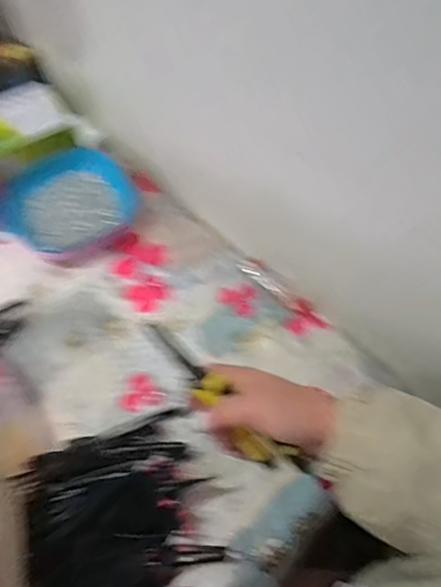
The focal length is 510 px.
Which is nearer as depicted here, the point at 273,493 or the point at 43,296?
the point at 273,493

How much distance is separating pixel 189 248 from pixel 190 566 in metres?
0.326

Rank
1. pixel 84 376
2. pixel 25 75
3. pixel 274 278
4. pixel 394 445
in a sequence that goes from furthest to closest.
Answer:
pixel 25 75 > pixel 274 278 > pixel 84 376 > pixel 394 445

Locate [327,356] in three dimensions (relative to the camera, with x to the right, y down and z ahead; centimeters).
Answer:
(10.9, 6.5, 52.6)

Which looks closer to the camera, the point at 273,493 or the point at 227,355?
the point at 273,493

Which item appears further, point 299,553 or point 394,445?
point 299,553

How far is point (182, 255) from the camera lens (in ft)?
1.919

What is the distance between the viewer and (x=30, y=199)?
611mm

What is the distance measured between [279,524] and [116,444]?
163 mm

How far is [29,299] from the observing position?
554mm

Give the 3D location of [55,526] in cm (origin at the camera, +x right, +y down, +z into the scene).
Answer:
(-12.5, 17.6, 38.0)

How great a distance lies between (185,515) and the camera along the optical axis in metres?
0.433

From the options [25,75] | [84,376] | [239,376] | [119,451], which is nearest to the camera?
[239,376]

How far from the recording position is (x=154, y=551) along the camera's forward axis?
1.348ft

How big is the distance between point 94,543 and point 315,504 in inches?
7.67

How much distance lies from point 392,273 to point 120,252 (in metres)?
0.301

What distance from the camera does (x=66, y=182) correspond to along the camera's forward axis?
0.621 metres

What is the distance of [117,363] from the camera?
52.5cm

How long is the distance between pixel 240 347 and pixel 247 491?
0.478ft

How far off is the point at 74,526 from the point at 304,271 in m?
0.385

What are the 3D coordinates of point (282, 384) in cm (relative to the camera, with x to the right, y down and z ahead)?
(4.8, 7.1, 39.9)

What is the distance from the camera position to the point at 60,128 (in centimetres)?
64.6

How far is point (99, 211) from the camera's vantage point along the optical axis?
1.985ft
